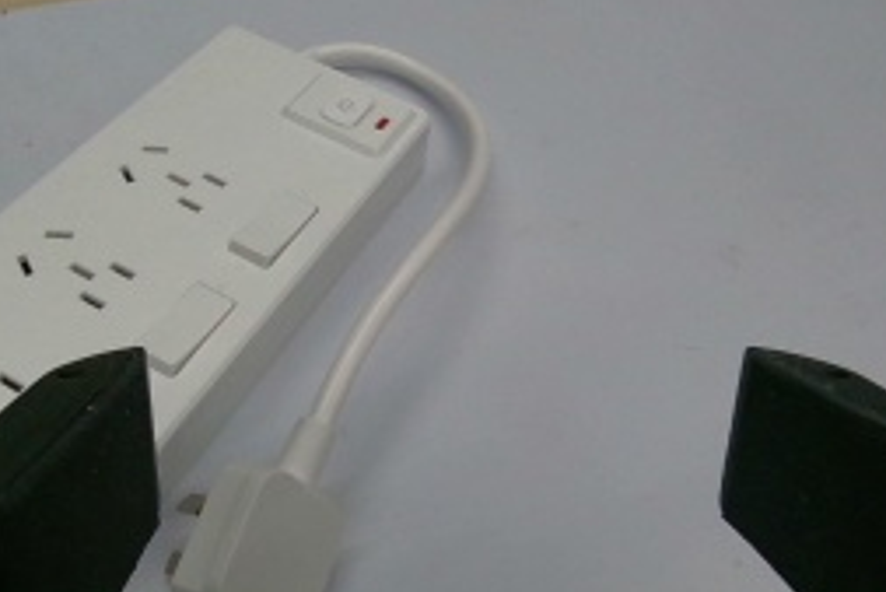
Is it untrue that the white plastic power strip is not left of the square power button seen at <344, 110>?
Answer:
yes
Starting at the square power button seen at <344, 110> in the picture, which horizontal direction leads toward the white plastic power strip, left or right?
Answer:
left
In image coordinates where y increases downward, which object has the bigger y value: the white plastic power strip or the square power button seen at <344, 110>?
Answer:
the white plastic power strip
